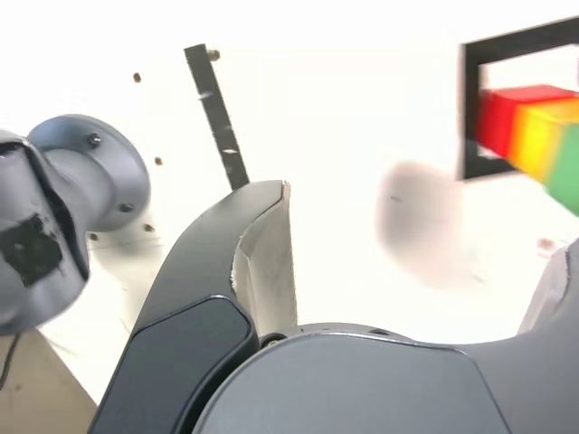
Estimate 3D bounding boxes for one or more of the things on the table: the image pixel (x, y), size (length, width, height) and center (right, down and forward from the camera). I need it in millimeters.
1. red block: [498, 108], [56, 30, 35], [155, -76, 246] mm

